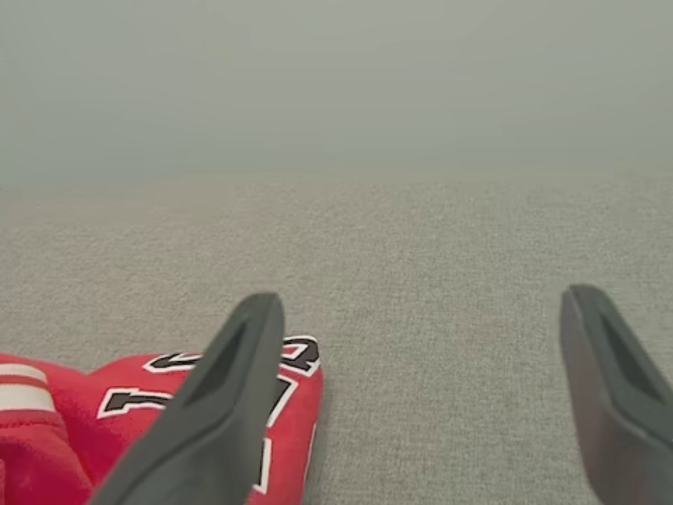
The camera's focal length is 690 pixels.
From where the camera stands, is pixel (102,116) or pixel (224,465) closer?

Pixel (224,465)

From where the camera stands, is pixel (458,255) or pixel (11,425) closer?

Pixel (11,425)

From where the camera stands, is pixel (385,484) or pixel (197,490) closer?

Pixel (197,490)

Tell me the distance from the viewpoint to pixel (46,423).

22.1 cm

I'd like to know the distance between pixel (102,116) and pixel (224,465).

91.3 cm

